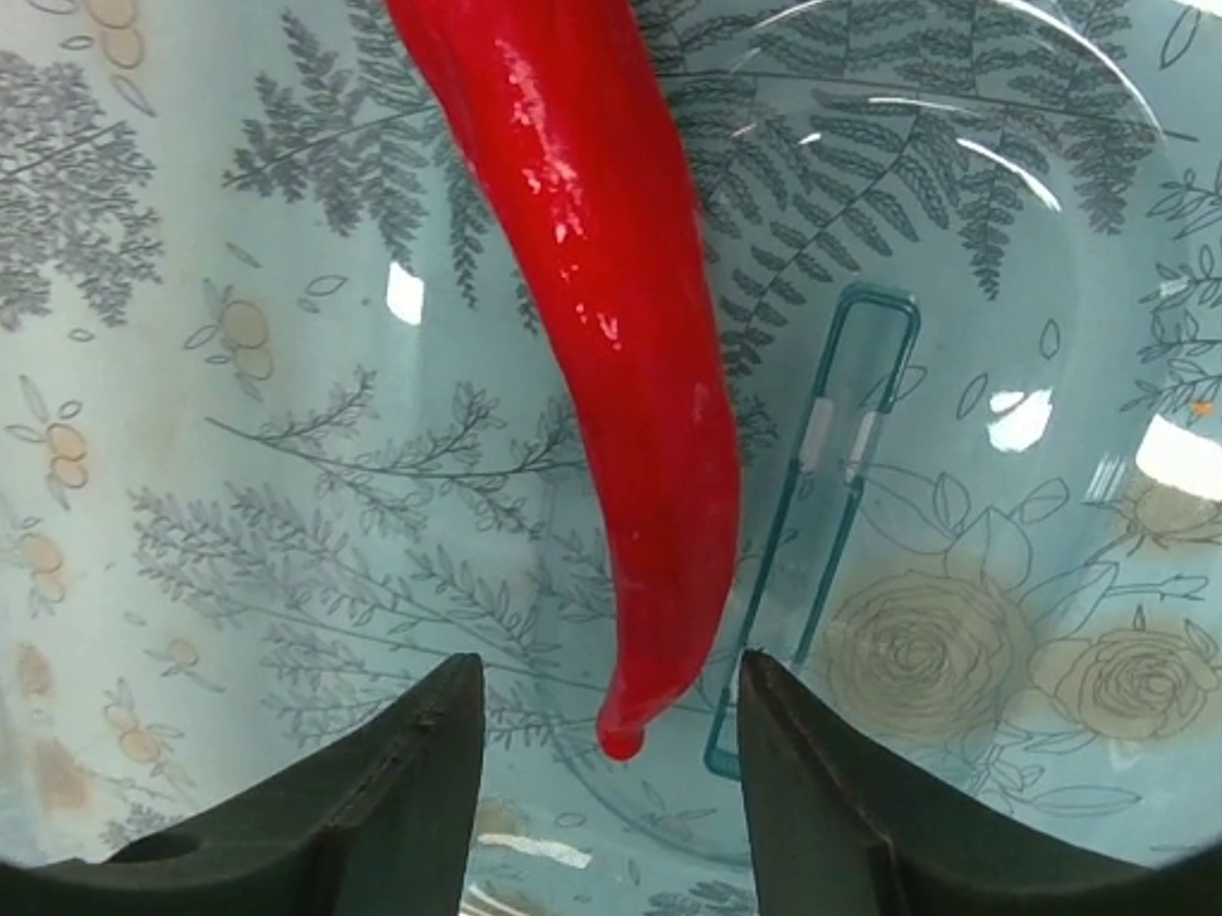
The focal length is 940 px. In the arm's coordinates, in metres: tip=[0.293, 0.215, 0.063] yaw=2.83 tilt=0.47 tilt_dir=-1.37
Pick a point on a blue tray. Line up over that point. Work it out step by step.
Blue tray: at (1096, 331)
Where the gripper would land: (634, 623)
Error right in the image ≈ 0.071 m
Error up in the image ≈ 0.048 m
Image right, in the arm's axes = (cos(yaw), sin(yaw)) = (cos(2.83), sin(2.83)) = (-0.952, 0.307)
Image up, in the arm's axes = (-sin(yaw), cos(yaw)) = (-0.307, -0.952)
Move = error right · image right + error up · image up = 0.071 · (-0.952, 0.307) + 0.048 · (-0.307, -0.952) = (-0.082, -0.024) m
Goal = tip + move = (0.293, 0.215) + (-0.082, -0.024) = (0.211, 0.191) m
Distance to move = √((-0.082)² + (-0.024)²) = 0.085 m
Lined up before moving (within 0.02 m)? 0.085 ≥ 0.02, so no
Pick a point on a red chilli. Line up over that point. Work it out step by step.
Red chilli: at (618, 331)
Where the gripper would land: (634, 623)
Error right in the image ≈ -0.001 m
Error up in the image ≈ 0.052 m
Image right, in the arm's axes = (cos(yaw), sin(yaw)) = (cos(2.83), sin(2.83)) = (-0.952, 0.307)
Image up, in the arm's axes = (-sin(yaw), cos(yaw)) = (-0.307, -0.952)
Move = error right · image right + error up · image up = -0.001 · (-0.952, 0.307) + 0.052 · (-0.307, -0.952) = (-0.015, -0.050) m
Goal = tip + move = (0.293, 0.215) + (-0.015, -0.050) = (0.278, 0.165) m
Distance to move = √((-0.015)² + (-0.050)²) = 0.052 m
Lined up before moving (within 0.02 m)? 0.052 ≥ 0.02, so no
